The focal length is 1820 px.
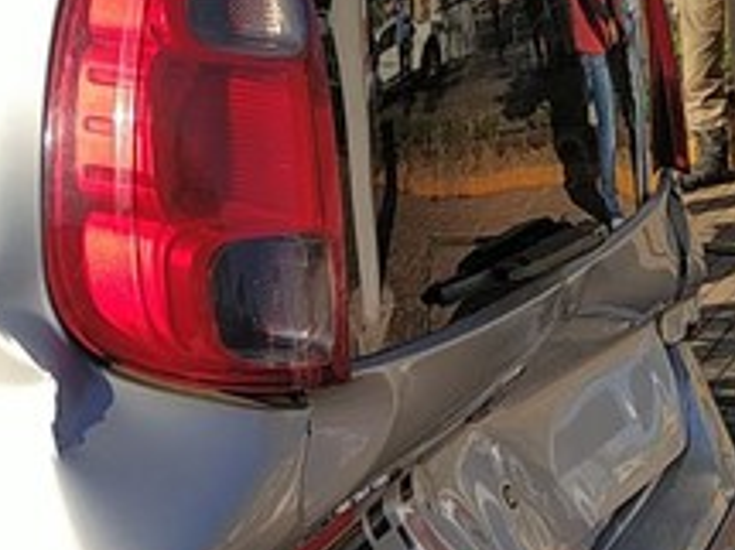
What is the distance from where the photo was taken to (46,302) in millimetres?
1908

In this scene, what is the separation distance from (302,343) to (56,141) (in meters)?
0.35

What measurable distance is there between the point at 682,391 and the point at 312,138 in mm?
1266

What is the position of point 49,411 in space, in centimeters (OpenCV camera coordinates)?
(-32, 14, 186)

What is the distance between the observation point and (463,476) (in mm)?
2397

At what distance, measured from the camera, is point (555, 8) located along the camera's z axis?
269 cm

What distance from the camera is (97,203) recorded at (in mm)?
1912

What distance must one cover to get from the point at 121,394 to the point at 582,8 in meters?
1.18

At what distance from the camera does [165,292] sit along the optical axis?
6.31ft

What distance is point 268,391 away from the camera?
6.55 feet

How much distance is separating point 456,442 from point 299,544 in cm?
37

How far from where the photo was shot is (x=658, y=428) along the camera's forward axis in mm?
2917

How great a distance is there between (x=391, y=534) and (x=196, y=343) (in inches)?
17.8

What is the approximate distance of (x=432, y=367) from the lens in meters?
2.25

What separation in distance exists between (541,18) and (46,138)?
3.16 feet

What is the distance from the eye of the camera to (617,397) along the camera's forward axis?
2805 millimetres

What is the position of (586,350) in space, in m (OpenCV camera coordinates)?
(0.33, 0.11, 2.71)

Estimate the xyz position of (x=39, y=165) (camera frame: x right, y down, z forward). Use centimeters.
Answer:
(-34, -11, 191)
